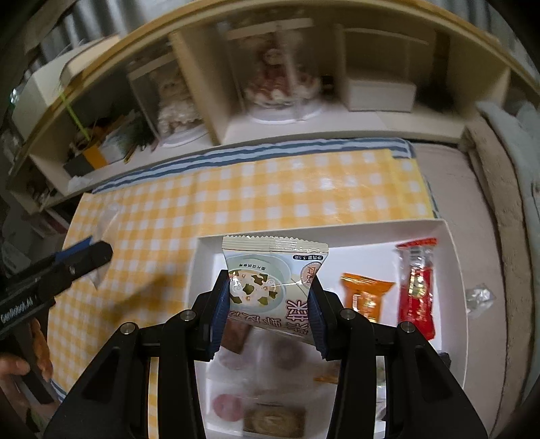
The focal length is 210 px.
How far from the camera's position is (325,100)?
1.345 feet

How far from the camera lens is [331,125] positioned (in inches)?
14.24

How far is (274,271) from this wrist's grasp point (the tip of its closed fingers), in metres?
0.026

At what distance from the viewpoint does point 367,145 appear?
0.304 metres

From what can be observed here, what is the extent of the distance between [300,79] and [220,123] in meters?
0.182

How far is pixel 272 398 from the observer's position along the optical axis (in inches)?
6.71

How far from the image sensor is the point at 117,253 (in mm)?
308

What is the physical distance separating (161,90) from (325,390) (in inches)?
23.34

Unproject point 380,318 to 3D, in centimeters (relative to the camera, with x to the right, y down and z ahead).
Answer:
(13.4, 11.3, 19.7)

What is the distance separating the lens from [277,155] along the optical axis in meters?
0.333

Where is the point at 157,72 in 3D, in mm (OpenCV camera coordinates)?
(-229, -316, 313)

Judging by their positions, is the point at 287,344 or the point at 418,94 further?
the point at 418,94

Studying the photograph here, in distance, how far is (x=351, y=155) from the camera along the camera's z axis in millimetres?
294

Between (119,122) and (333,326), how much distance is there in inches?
29.10

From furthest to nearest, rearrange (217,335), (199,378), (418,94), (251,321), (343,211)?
(418,94) → (343,211) → (199,378) → (251,321) → (217,335)

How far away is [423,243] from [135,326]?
288mm

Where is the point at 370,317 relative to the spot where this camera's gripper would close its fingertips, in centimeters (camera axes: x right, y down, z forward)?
(11.3, 6.8, 5.8)

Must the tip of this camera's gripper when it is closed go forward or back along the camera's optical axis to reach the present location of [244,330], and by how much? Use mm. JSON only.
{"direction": "forward", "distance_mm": 80}

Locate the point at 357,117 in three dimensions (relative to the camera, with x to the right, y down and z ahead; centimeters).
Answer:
(19.1, -21.6, 36.5)

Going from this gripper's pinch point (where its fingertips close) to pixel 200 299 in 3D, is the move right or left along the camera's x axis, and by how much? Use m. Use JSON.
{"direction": "left", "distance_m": 0.031}

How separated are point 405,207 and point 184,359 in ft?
1.011

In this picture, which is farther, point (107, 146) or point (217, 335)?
point (107, 146)

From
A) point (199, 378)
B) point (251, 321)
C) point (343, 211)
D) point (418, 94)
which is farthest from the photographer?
point (418, 94)

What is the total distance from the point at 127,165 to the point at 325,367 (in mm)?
596

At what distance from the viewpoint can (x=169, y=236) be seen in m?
0.304

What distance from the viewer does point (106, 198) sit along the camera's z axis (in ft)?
1.273
